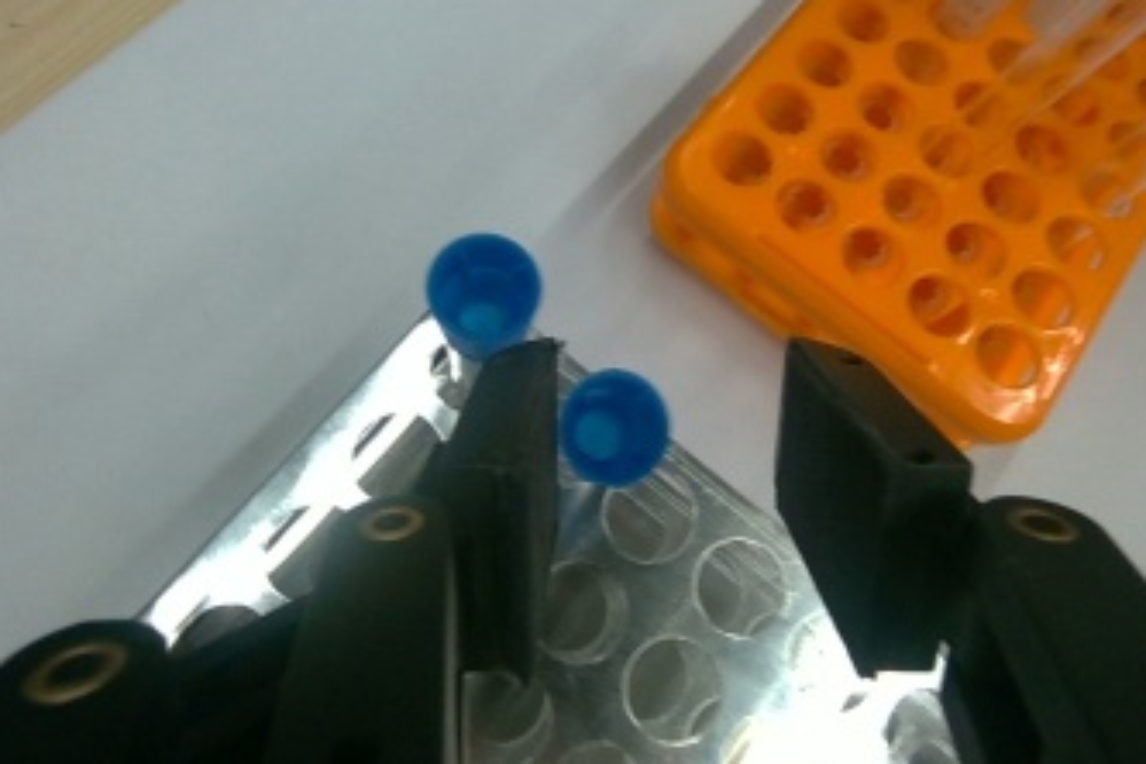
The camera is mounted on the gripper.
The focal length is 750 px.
Q1. Find the true width of the blue-capped tube. In metres, please. Digits only.
A1. 0.013

Q2. which is nearer, the blue-capped tube or the metal rack
A2. blue-capped tube

